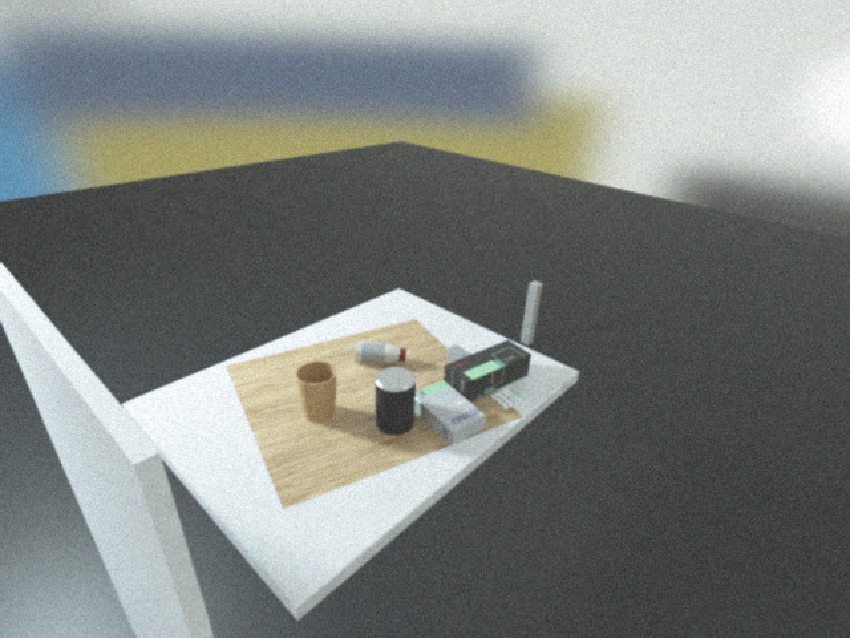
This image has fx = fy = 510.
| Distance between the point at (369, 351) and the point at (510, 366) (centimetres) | 30.8 cm |
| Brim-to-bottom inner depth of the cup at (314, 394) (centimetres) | 9.3 cm |
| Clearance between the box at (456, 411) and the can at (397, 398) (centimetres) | 1.6 cm |
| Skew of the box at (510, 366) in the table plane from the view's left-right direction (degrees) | 37° |
